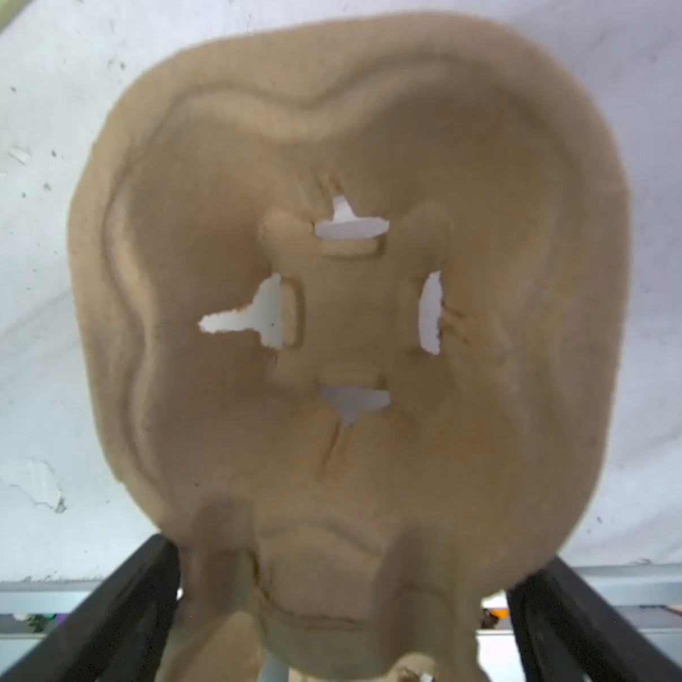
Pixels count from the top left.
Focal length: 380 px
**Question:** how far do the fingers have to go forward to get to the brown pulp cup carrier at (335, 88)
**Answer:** ~0.7 centimetres

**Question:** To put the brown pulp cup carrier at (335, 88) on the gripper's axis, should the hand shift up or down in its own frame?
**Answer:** up

